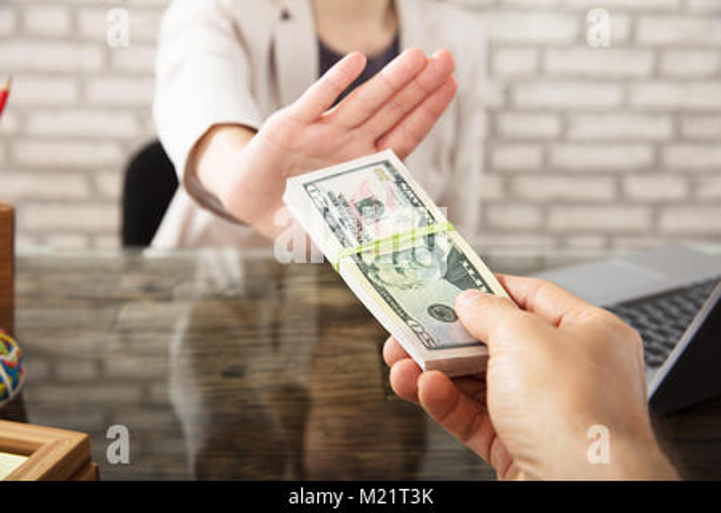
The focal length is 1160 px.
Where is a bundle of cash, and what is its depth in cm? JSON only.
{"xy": [396, 255], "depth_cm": 63.8}
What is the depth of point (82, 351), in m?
0.688
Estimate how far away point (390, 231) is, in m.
0.651
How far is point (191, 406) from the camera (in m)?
0.630
